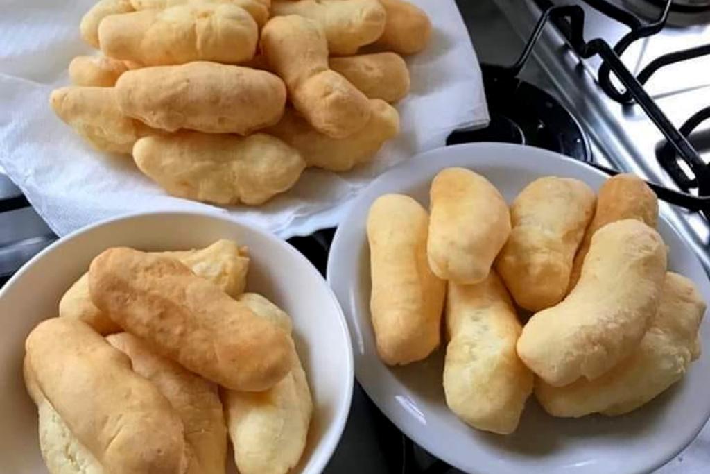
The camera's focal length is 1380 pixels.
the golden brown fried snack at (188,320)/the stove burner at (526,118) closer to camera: golden brown fried snack
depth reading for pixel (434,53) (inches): 38.4
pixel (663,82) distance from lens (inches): 39.9
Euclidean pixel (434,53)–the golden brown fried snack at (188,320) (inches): 13.3
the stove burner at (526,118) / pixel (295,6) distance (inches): 7.1
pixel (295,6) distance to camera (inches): 37.0
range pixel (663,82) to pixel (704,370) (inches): 11.4
